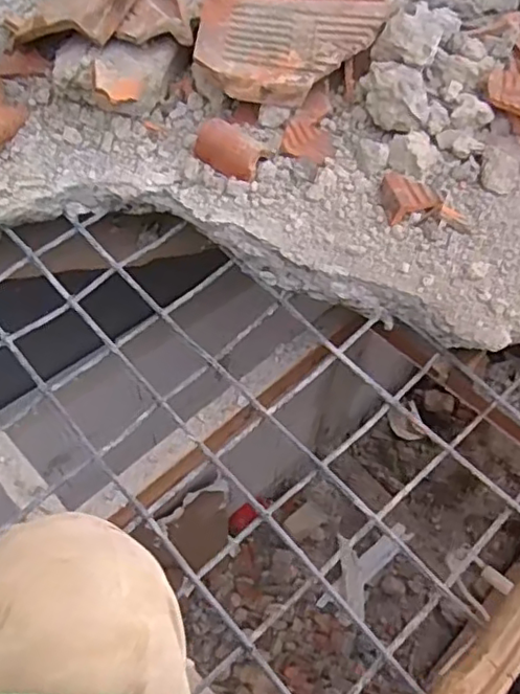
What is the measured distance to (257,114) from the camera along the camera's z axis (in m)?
0.894

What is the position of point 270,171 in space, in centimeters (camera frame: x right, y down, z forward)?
(1.3, -23.2, 85.8)

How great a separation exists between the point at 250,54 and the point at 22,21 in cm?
39.5

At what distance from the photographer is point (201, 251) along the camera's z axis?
1114 millimetres

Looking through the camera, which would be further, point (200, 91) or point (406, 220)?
point (200, 91)

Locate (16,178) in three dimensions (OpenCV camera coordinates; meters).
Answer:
(-0.328, -0.226, 0.862)

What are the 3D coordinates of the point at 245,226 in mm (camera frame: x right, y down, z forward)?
(-19, -154, 829)

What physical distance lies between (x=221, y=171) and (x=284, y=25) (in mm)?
214

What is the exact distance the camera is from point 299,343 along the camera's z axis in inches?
38.87

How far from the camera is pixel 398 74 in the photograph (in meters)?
0.852

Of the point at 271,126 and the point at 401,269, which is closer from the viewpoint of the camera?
the point at 401,269

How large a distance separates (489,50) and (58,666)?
99.9 centimetres

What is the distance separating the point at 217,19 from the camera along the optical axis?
0.864 m

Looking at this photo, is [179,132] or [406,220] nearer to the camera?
[406,220]

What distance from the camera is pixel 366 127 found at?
89.8 cm

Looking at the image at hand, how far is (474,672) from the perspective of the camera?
545 millimetres

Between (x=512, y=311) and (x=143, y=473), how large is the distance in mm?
514

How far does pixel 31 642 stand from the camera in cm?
27.0

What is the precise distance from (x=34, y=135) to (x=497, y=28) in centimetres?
70.4

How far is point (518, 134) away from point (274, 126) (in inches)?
12.90

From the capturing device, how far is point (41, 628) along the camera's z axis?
273 mm
